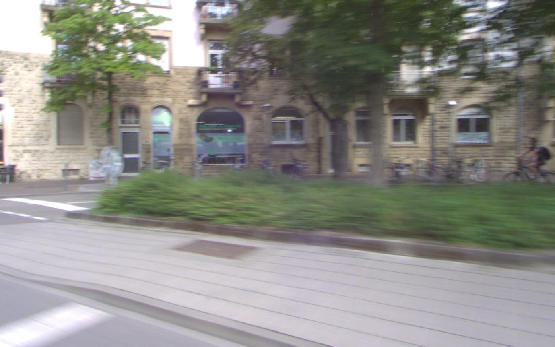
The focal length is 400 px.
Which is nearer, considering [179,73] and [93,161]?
[93,161]

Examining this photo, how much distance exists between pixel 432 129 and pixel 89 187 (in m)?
17.8

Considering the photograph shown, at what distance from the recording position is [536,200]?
5.83 m

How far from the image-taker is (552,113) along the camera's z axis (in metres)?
20.5

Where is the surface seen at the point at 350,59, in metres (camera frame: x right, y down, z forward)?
(1.20, -1.81, 6.50)

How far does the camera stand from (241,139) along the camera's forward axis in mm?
21898

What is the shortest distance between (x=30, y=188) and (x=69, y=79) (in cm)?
560

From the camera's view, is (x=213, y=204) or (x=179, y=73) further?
(x=179, y=73)

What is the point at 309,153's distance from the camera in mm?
22287

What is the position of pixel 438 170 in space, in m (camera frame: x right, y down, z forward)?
(7.26, -0.12, 18.10)

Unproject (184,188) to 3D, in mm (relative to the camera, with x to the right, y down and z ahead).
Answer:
(-1870, 278, 7890)

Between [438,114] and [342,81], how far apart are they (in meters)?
15.7

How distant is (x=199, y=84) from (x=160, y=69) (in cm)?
467

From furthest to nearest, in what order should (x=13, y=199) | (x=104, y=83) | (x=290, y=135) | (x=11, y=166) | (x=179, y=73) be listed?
(x=290, y=135) > (x=179, y=73) > (x=11, y=166) > (x=104, y=83) > (x=13, y=199)

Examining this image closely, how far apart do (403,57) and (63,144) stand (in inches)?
703

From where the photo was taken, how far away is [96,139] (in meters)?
19.7

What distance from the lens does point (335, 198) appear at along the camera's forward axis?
22.0ft

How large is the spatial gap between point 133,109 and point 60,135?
3.68 meters

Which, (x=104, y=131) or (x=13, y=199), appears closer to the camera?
(x=13, y=199)

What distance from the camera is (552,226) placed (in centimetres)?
479

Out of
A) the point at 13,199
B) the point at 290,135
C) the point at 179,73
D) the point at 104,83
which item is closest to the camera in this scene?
the point at 13,199

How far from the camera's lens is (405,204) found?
6306 mm

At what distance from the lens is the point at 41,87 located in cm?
1863
